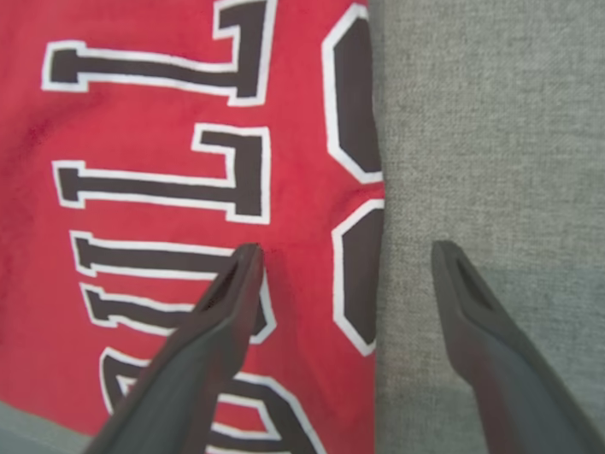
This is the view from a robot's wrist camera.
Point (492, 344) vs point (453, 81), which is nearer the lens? point (492, 344)
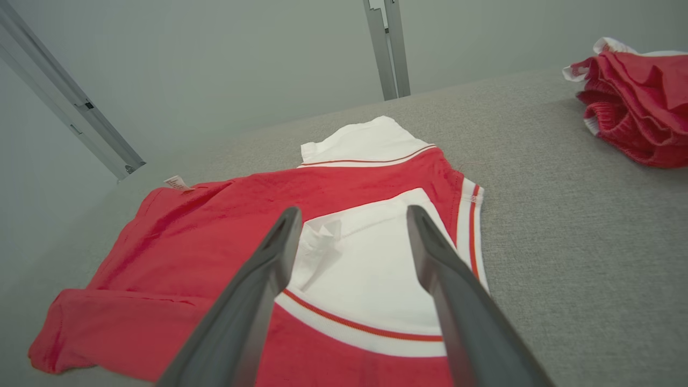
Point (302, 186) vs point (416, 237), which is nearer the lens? point (416, 237)
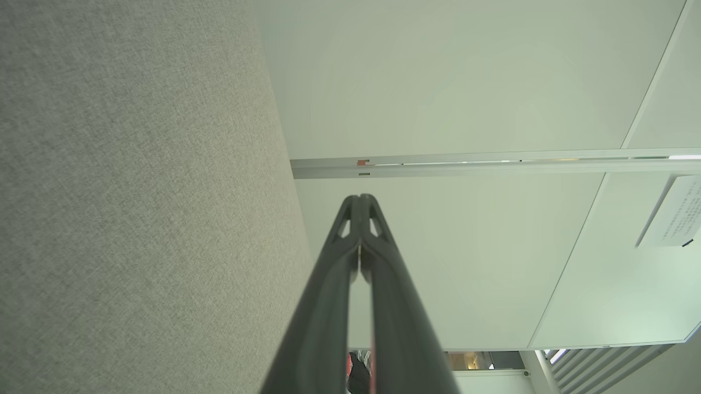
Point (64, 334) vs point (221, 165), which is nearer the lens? point (64, 334)
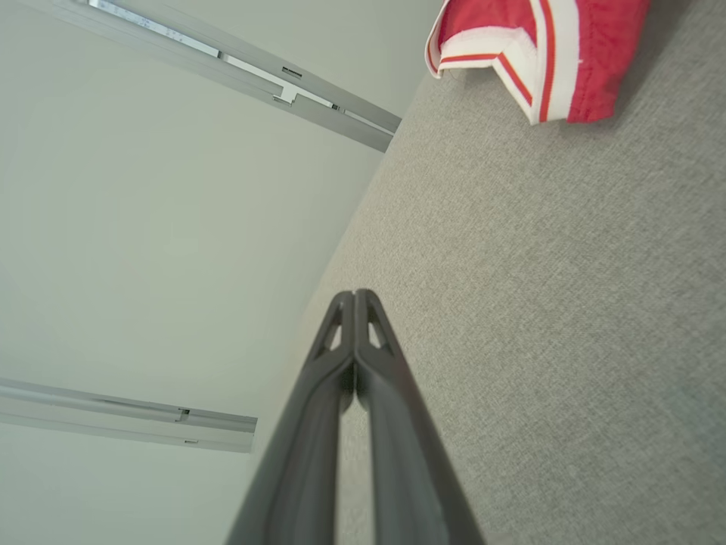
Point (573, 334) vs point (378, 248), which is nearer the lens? point (573, 334)
